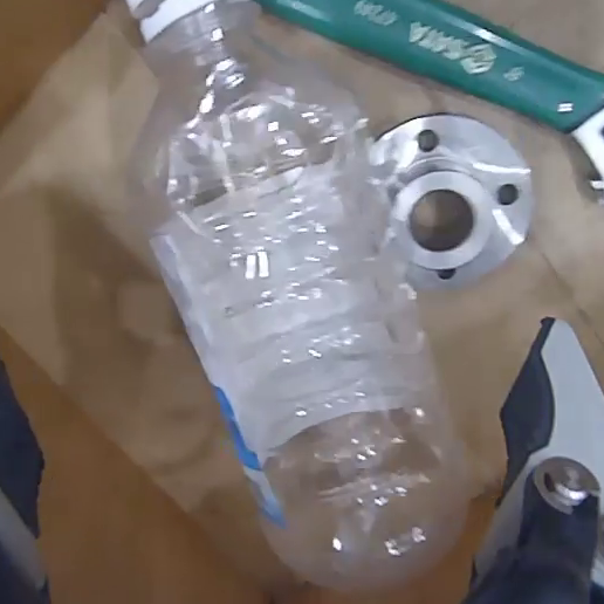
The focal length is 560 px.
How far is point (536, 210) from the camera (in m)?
0.179
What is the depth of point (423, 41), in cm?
15.9
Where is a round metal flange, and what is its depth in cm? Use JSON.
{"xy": [455, 180], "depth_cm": 17.0}
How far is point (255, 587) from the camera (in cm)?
24.3
